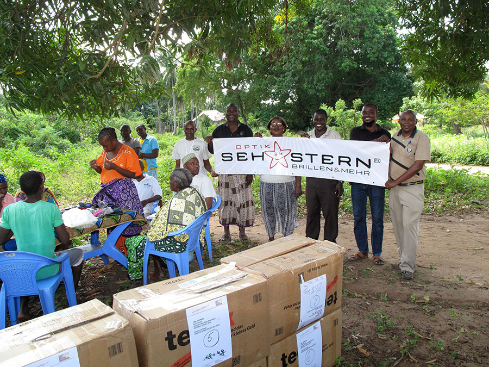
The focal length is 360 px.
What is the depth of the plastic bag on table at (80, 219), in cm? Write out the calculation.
Edge pixels: (62, 217), (97, 220)
Real size ≈ 36.5 cm
Size in pixels = √((97 − 62)² + (220 − 217)²) = 35 px
Depth = focal length × real size ÷ size in pixels = 360 × 36.5 ÷ 35 = 375.4 cm
